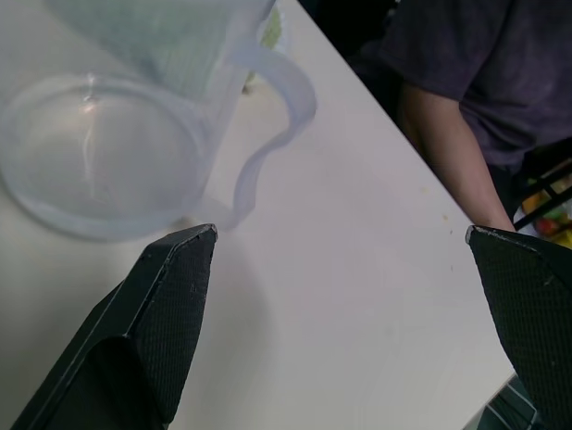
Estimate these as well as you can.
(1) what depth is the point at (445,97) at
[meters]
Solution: The camera is 0.526 meters from the point at (445,97).
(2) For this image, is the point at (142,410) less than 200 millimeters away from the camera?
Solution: Yes
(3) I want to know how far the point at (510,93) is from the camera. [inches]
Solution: 20.6 inches.
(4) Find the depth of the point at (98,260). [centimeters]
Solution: Around 13.8 centimeters.
